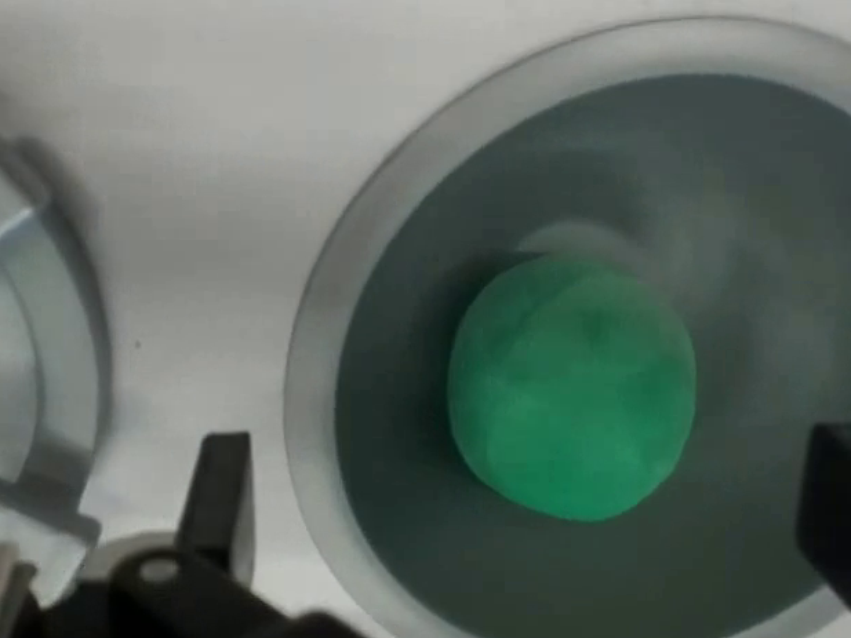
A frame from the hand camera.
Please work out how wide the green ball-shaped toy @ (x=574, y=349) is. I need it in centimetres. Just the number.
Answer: 5.3
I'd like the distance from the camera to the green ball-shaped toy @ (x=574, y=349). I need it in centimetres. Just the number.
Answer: 21.0
